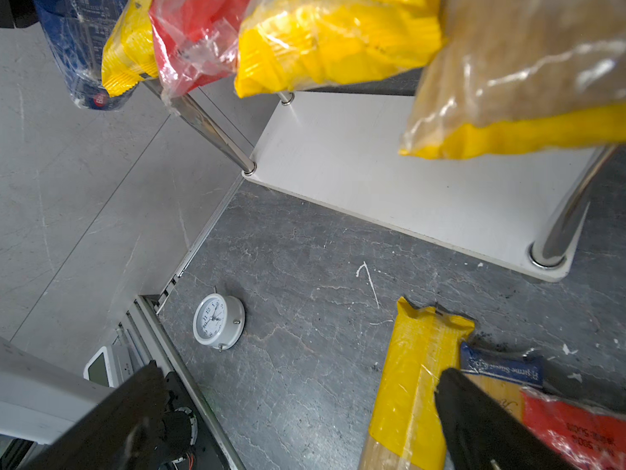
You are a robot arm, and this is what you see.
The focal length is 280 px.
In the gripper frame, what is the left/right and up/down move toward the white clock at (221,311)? 13.4 cm left and 27.2 cm down
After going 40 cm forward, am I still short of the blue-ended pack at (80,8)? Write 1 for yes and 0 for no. 0
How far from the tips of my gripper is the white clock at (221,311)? about 43.5 cm
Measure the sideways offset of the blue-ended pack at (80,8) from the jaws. 15.7 cm left
